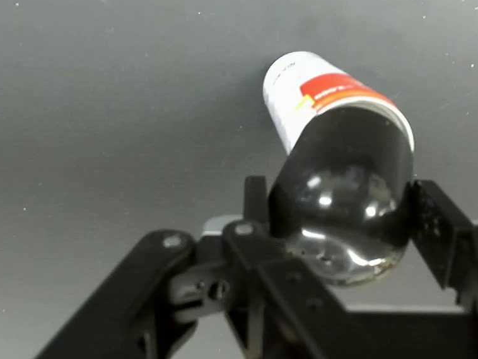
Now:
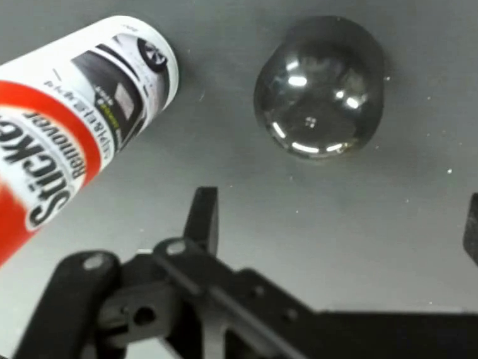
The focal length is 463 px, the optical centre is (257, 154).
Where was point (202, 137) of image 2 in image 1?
hidden
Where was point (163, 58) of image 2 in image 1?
hidden
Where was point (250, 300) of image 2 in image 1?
on the gripper
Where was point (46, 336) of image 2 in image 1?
on the gripper
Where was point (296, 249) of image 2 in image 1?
hidden
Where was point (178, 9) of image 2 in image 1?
[338, 43]
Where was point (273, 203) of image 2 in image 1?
hidden
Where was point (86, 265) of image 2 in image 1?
on the gripper
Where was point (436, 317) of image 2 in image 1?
on the gripper
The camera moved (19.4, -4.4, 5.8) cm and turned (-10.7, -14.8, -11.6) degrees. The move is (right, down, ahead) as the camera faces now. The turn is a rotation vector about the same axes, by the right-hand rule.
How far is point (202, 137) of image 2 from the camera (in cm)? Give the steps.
Same point in image 1: hidden, so can't triangulate
Estimated depth ≈ 25.5 cm
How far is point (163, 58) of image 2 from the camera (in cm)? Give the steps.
Same point in image 1: hidden, so can't triangulate
Estimated depth ≈ 22.2 cm
